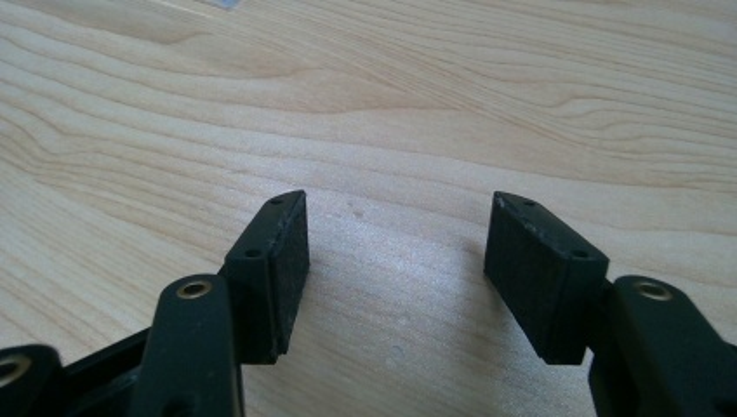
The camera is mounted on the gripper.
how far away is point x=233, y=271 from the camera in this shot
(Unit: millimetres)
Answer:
64
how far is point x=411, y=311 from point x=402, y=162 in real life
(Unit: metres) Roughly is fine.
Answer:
0.05
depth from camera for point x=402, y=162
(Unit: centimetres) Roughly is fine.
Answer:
12
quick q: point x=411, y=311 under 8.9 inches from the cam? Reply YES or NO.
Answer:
YES.
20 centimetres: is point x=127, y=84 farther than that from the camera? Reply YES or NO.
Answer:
NO.
